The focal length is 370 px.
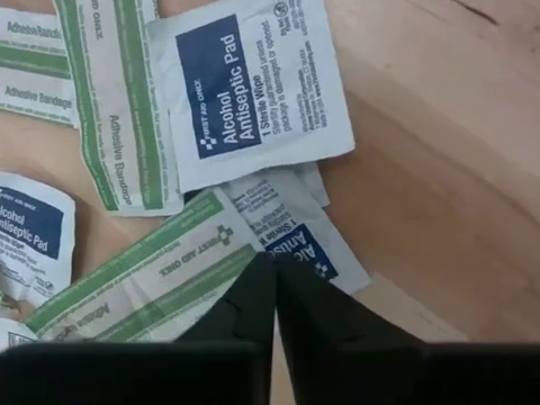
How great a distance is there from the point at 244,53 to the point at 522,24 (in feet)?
0.217

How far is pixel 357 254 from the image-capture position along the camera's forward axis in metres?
0.105

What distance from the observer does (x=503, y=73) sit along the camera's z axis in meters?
0.091

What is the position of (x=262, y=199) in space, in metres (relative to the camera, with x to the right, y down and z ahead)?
(-0.002, -0.001, 0.107)

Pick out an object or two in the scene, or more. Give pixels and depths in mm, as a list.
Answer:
- green-striped bandage strip (138,281): 121 mm
- blue-print antiseptic packet (313,253): 106 mm

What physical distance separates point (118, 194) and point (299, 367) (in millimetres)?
79

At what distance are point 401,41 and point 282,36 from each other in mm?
30

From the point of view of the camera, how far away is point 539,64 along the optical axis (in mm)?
89

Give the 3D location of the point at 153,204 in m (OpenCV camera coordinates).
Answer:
(-0.038, 0.001, 0.116)

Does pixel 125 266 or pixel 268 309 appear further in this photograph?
pixel 125 266

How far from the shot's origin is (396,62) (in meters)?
0.095

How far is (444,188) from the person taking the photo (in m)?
0.098

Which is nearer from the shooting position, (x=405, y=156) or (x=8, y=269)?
(x=405, y=156)

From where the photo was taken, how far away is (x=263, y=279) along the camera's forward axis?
0.085 meters

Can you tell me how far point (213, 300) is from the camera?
117 millimetres

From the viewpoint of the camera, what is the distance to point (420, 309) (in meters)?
0.104

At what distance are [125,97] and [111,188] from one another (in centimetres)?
3.0

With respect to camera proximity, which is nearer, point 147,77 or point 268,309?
point 268,309
